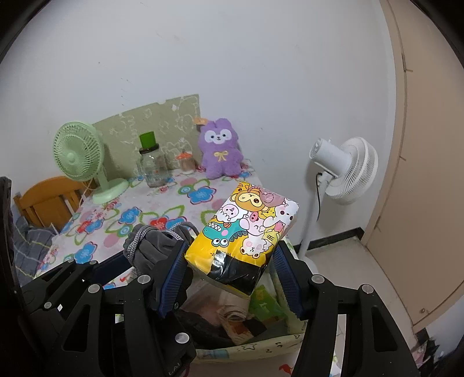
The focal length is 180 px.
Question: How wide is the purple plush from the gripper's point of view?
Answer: That'd be about 12.1 cm.

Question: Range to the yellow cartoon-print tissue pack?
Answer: Looks like 10.4 cm.

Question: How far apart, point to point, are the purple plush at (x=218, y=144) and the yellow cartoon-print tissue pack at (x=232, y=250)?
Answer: Straight line: 50.0 cm.

